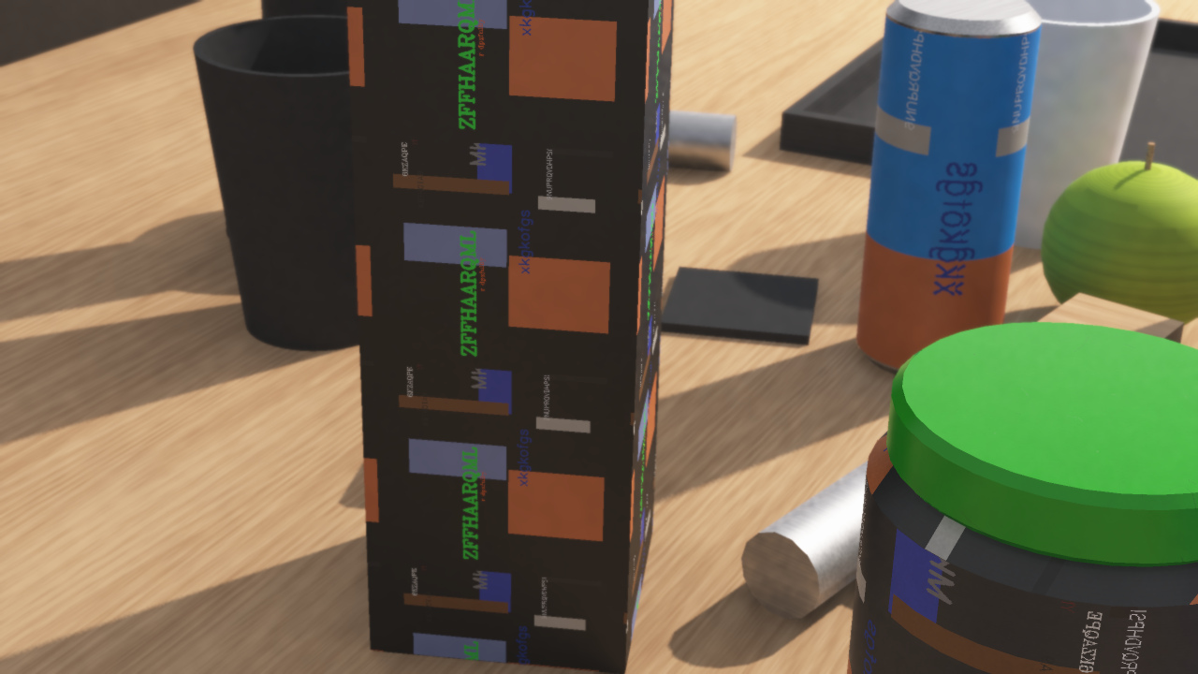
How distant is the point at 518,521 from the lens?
474 millimetres

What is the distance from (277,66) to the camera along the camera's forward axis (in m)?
0.69

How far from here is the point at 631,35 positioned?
416 mm

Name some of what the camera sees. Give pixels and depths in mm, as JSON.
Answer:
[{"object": "can", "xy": [944, 171], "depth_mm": 622}]

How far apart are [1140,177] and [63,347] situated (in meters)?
0.41

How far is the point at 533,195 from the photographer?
1.428 feet

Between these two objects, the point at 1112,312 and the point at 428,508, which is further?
the point at 1112,312

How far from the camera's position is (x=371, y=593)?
19.24 inches

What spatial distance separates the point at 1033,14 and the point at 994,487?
1.077ft

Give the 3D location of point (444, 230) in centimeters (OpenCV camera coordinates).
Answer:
(-3.8, -2.6, 44.2)

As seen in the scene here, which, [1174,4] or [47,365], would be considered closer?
[47,365]

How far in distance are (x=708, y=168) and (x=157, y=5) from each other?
0.41 meters

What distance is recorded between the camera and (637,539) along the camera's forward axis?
499 millimetres

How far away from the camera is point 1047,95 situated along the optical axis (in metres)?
0.74

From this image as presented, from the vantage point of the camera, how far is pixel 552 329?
45.0 centimetres

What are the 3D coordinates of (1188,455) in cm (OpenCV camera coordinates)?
(10.9, 2.2, 33.5)

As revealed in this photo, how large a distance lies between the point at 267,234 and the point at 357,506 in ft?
0.42

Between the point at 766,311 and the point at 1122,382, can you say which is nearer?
the point at 1122,382
